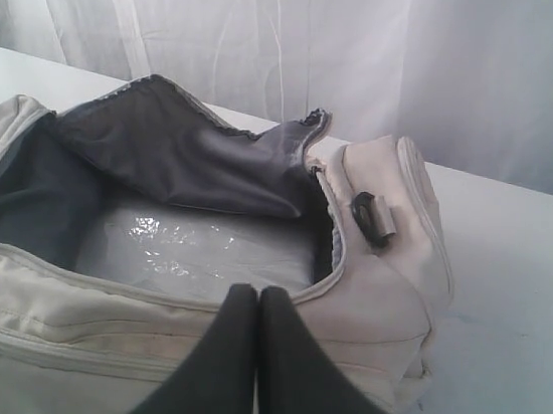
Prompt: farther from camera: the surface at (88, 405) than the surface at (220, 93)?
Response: no

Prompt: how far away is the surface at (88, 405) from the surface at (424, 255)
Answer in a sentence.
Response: That's roughly 0.244 m.

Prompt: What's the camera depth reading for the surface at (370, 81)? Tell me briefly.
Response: Roughly 0.801 m from the viewpoint.

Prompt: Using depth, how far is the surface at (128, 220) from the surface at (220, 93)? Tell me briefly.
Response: Best guess: 0.521 m.

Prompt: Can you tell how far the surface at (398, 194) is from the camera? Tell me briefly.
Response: Roughly 0.405 m from the viewpoint.

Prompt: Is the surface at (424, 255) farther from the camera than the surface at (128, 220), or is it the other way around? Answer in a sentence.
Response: The more distant is the surface at (128, 220).

